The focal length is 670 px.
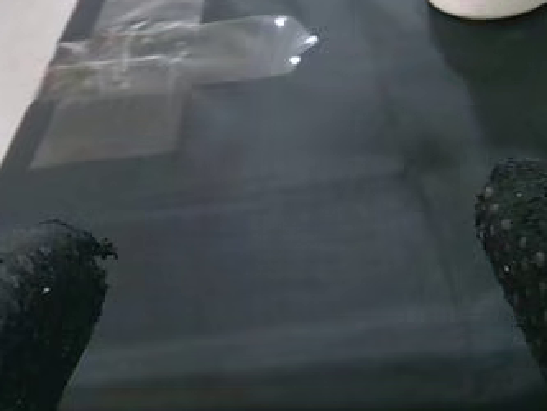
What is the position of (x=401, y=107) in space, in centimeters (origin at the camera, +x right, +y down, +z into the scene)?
(4.7, -3.7, 25.1)

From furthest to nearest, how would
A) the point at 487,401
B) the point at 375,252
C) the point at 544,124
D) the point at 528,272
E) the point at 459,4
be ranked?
the point at 459,4 → the point at 544,124 → the point at 375,252 → the point at 487,401 → the point at 528,272

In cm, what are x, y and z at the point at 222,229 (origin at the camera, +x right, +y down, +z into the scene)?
(-1.7, 0.8, 22.0)

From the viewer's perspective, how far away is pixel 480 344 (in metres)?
0.178

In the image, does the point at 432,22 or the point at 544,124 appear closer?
the point at 544,124

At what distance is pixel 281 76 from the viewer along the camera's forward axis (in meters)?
0.280

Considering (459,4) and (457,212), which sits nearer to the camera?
(457,212)

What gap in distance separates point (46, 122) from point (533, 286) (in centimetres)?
23.6

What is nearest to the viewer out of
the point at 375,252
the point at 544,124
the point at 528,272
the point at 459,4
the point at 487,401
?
the point at 528,272

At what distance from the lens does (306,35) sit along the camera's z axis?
302mm

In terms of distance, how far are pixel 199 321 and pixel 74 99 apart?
5.52 inches

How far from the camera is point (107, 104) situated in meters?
0.283

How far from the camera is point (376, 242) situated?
205 millimetres

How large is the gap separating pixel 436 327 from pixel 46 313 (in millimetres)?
126

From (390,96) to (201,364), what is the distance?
0.421 ft

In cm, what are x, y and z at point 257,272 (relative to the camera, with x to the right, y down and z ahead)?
(-0.5, 2.0, 20.5)

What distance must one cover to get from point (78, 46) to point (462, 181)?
20.3cm

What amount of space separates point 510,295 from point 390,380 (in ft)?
0.291

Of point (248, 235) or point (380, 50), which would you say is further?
point (380, 50)

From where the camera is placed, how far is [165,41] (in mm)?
317

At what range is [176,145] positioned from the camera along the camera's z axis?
25.6 centimetres

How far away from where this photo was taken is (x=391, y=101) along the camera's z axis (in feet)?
0.836

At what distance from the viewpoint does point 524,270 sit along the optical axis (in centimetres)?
8.9
